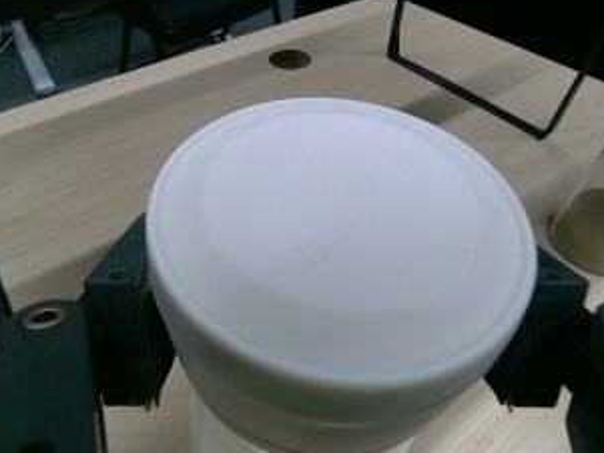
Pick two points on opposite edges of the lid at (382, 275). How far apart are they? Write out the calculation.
Real span ~ 6.0 cm
Edge pixels: (149, 275), (536, 275)
Span in pixels = 536 - 149 = 387 px
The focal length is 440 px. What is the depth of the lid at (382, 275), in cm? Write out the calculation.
Distance = focal length * real span / span in pixels = 440 * 6.0 / 387 = 6.8 cm
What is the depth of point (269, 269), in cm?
6.5
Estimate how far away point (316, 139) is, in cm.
8.6
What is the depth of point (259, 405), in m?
0.06
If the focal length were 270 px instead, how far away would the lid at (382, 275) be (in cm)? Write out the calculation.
Distance = focal length * real span / span in pixels = 270 * 6.0 / 387 = 4.2 cm
